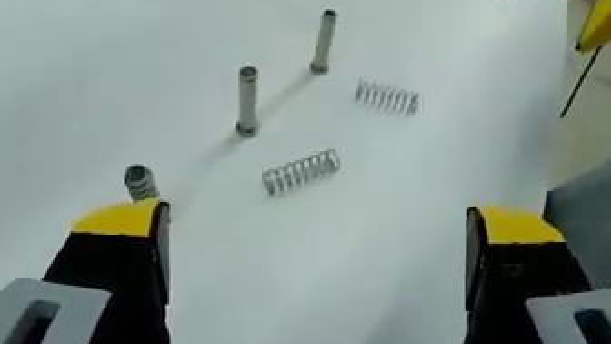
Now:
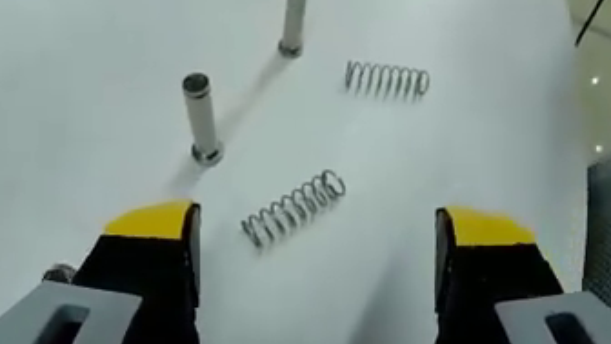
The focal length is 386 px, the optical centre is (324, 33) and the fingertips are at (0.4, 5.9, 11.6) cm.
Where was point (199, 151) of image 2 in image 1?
[241, 126]
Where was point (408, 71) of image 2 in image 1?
[405, 93]
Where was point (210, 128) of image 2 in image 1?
[252, 108]
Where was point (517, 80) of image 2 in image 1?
[500, 111]
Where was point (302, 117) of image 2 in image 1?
[319, 115]
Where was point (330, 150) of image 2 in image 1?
[336, 139]
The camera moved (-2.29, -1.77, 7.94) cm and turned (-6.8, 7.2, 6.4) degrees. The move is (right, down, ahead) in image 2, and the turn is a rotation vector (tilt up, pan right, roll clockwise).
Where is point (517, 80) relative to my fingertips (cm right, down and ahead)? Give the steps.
Same point in image 1: (500, 111)
Lens distortion: significant, but it mostly cancels in the depth
Without the rotation = (500, 111) rotated by (6.8, -7.2, -6.4) degrees = (447, 46)
Shift in x = 447 − 517 = -70 px
Pixels from centre = 447 − 324 = 123 px
Depth = (focal length × move right − pixels from centre × move ahead) / shift = (386 × (-2.29) − 123 × 7.94) / (-70) = (-883.94 − 976.62) / (-70) = -1860.56 / (-70) = 26.6 cm
Right of the camera ≈ 14.7 cm
Down from the camera ≈ 3.6 cm
From the fingertips = (right, down, depth) − fingertips = (14.7, 3.6, 26.6) − (0.4, 5.9, 11.6) = (14.3, -2.3, 15.0) cm
Is that point where the fingertips would close? no
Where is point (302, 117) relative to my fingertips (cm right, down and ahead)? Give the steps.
Same point in image 1: (319, 115)
Lens distortion: small
Without the rotation = (319, 115) rotated by (6.8, -7.2, -6.4) degrees = (277, 71)
Shift in y = 71 − 117 = -46 px
Pixels from centre = 71 − 33 = 38 px
Depth = (focal length × move down − pixels from centre × move ahead) / shift = (386 × (-1.77) − 38 × 7.94) / (-46) = (-683.22 − 301.72) / (-46) = -984.94 / (-46) = 21.4 cm
Right of the camera = (x − centre x) × depth / focal length = (302 − 324) × 21.4 / 386 = -1.2 cm
Down from the camera = (y − centre y) × depth / focal length = (117 − 33) × 21.4 / 386 = 4.7 cm
From the fingertips = (right, down, depth) − fingertips = (-1.2, 4.7, 21.4) − (0.4, 5.9, 11.6) = (-1.6, -1.2, 9.8) cm
Is that point where the fingertips would close? no
